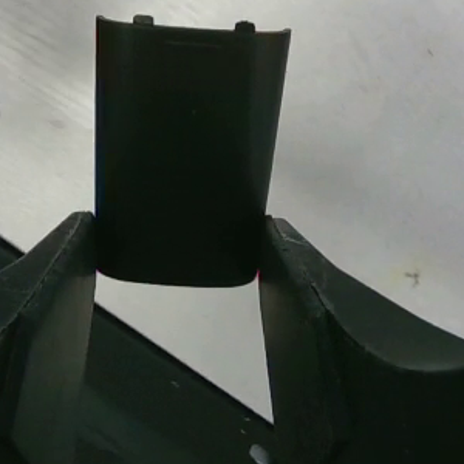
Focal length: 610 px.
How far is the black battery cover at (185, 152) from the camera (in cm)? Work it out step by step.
Actual size ≈ 5.8 cm
Edge pixels: (177, 284), (193, 28)
Size in the image = √((193 − 177)² + (284 − 28)²) = 256 px
Depth = focal length × actual size / size in the image = 610 × 5.8 / 256 = 13.8 cm
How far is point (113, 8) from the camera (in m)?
0.283
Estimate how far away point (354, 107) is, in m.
0.279
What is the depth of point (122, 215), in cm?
13.5
